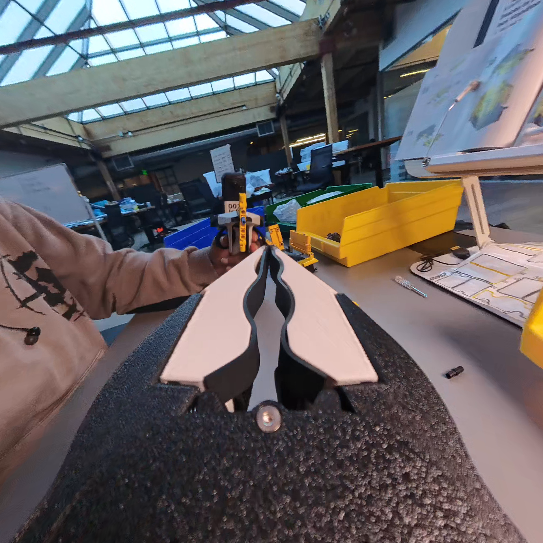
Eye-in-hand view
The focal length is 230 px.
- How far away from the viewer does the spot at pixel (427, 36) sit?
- 3893 mm.
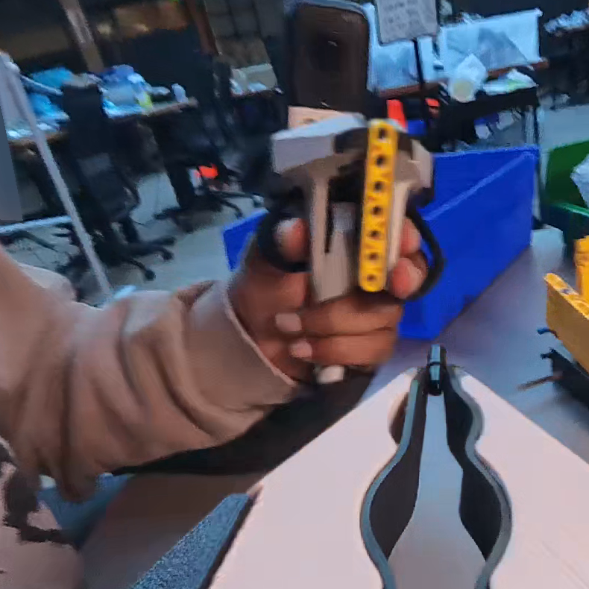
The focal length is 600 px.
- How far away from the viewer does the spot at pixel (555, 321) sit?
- 348 mm.
